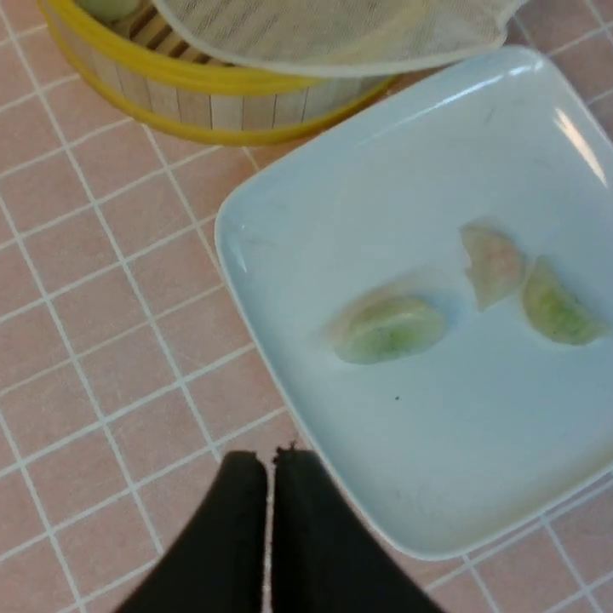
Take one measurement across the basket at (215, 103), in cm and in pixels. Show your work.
Actual span ≈ 17.1 cm
Edge pixels: (54, 39), (335, 122)
Span in pixels = √((335 − 54)² + (122 − 39)²) = 293 px
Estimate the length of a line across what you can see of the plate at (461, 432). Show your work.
Actual span ≈ 24.1 cm
Edge pixels: (351, 119), (588, 481)
Span in pixels = √((588 − 351)² + (481 − 119)²) = 433 px
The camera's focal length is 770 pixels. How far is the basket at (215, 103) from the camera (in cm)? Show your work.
Distance = focal length × actual span ÷ span in pixels = 770 × 17.1 ÷ 293 = 44.9 cm
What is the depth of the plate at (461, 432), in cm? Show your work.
Distance = focal length × actual span ÷ span in pixels = 770 × 24.1 ÷ 433 = 42.9 cm
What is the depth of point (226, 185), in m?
0.456
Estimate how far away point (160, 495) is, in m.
0.414
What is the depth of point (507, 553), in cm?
41.6
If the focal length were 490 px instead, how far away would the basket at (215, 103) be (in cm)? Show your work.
Distance = focal length × actual span ÷ span in pixels = 490 × 17.1 ÷ 293 = 28.6 cm
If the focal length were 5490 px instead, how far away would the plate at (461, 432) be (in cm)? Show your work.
Distance = focal length × actual span ÷ span in pixels = 5490 × 24.1 ÷ 433 = 305.6 cm
